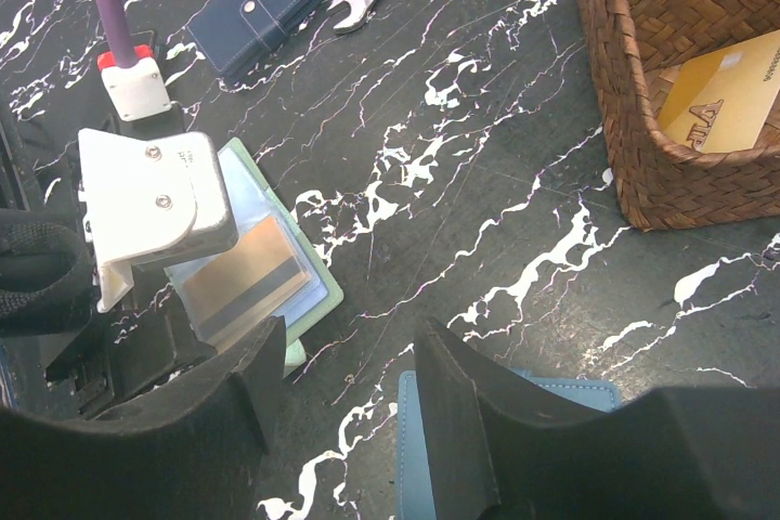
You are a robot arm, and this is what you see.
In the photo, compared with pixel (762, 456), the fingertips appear higher.
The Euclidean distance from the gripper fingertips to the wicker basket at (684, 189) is 6.1 in.
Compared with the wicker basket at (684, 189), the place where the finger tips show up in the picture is lower.
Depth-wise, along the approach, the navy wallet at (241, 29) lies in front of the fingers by 11.6 in.
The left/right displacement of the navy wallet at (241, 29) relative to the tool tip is 3.3 in to the left.
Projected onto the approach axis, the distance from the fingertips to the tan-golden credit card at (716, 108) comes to 4.5 in.
